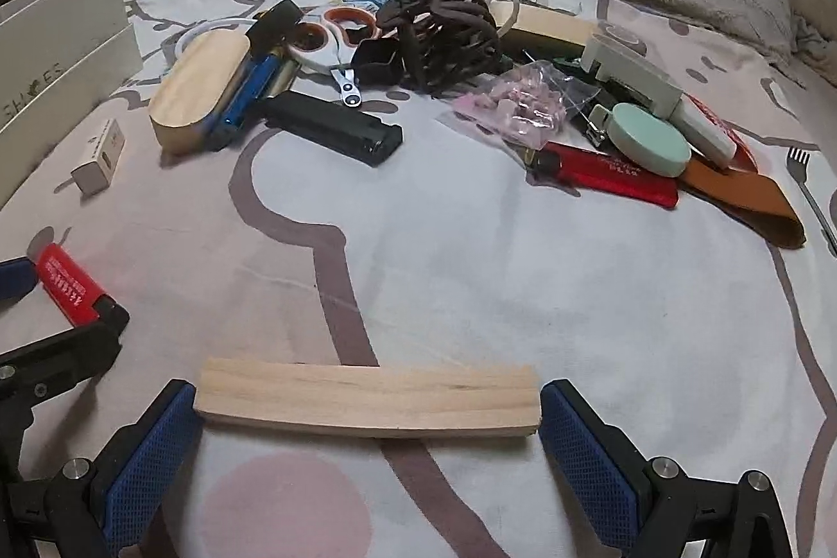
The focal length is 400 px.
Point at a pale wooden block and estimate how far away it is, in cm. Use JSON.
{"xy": [368, 398], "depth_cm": 9.9}
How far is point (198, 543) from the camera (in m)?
0.08
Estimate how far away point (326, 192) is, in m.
0.16
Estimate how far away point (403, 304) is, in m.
0.13
